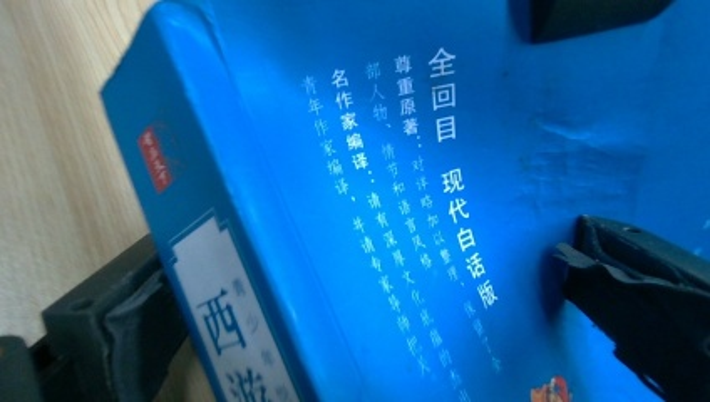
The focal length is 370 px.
the surface at [113, 226] distance from viewpoint:
9.9 cm.
the surface at [607, 309] compared to the surface at [41, 66], nearer:
The surface at [607, 309].
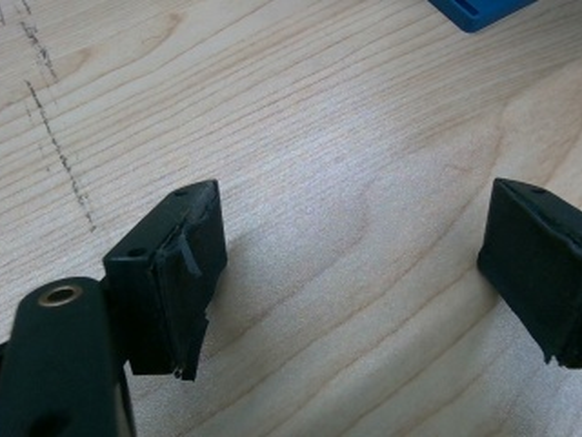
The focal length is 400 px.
the surface at [315, 299] distance from viewpoint:
10.4 cm.
